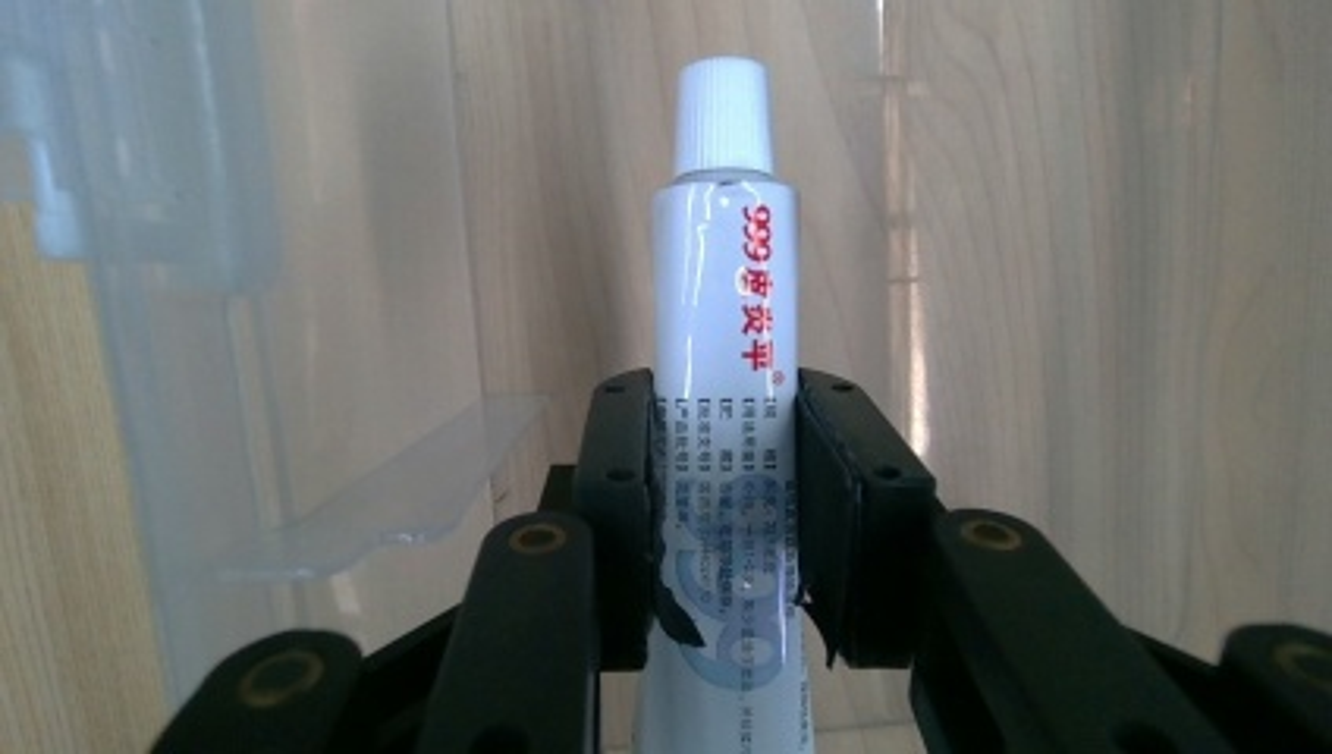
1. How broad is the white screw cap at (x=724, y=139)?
0.014 m.
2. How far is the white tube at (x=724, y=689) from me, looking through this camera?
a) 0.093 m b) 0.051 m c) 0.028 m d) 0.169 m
a) 0.093 m
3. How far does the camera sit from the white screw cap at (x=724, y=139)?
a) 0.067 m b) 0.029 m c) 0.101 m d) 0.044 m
c) 0.101 m
